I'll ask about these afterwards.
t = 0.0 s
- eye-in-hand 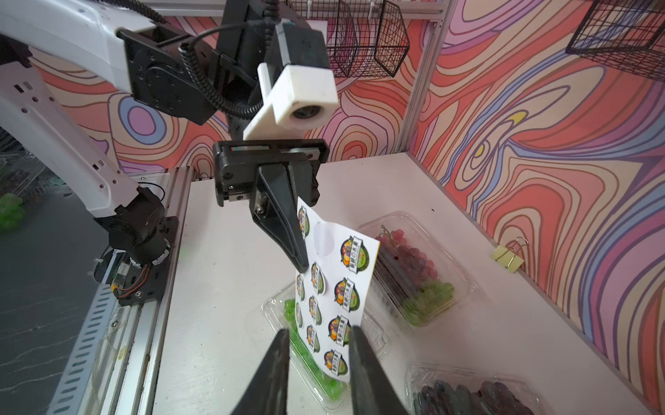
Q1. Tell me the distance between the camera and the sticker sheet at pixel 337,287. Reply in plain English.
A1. Relative to the camera, the sticker sheet at pixel 337,287 sits at a depth of 15.7 cm.

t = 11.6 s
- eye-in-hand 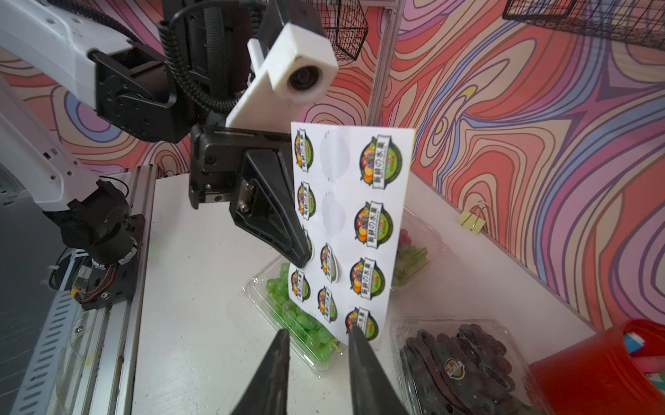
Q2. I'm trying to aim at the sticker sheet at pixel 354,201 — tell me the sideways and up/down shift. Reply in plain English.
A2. The end effector points straight at the sticker sheet at pixel 354,201 after shifting 1.5 cm right and 3.9 cm up.

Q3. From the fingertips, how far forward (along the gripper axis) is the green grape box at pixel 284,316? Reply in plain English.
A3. In the gripper's forward direction, the gap from the tips to the green grape box at pixel 284,316 measures 18.2 cm.

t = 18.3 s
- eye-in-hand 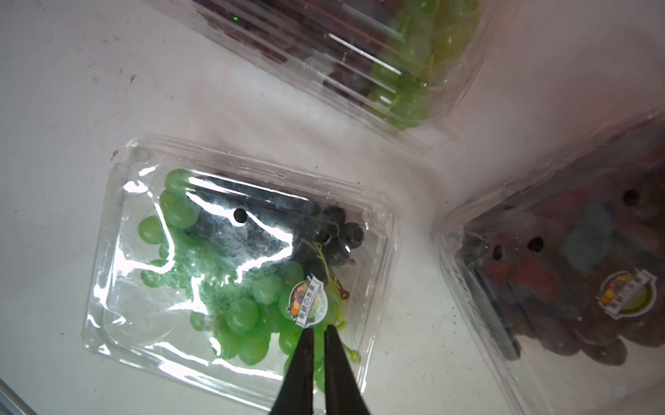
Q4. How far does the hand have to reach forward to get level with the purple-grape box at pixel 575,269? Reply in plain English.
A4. Along where the gripper points, the separation between its tips and the purple-grape box at pixel 575,269 is 3.1 cm.

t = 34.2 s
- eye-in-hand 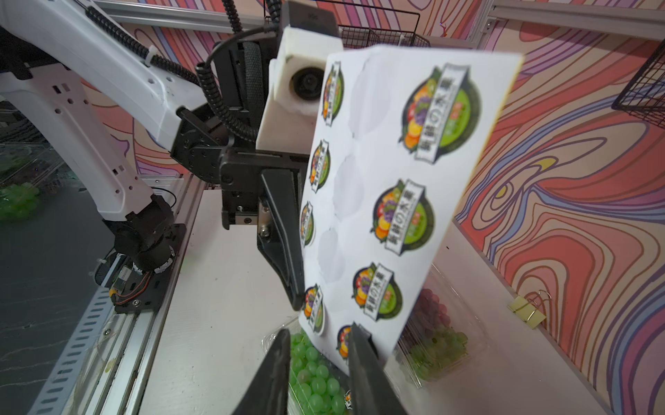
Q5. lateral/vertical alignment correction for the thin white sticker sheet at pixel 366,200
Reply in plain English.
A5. To center the thin white sticker sheet at pixel 366,200 on the tool axis, the gripper moves 1.5 cm right and 5.4 cm up.

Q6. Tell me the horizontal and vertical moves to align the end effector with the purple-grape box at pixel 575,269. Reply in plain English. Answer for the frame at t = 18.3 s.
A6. To center the purple-grape box at pixel 575,269 on the tool axis, the gripper moves 12.9 cm right and 0.9 cm up.

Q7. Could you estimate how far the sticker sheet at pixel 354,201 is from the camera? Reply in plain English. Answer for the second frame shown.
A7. Looking through the camera, the sticker sheet at pixel 354,201 is about 11.5 cm away.

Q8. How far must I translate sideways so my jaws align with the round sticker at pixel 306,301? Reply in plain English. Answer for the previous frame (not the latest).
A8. The TCP must translate sideways to align with the round sticker at pixel 306,301, by 1.0 cm left.

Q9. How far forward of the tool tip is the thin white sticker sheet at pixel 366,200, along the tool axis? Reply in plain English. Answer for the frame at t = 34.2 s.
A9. The along-axis distance from the fingertips to the thin white sticker sheet at pixel 366,200 works out to 1.0 cm.

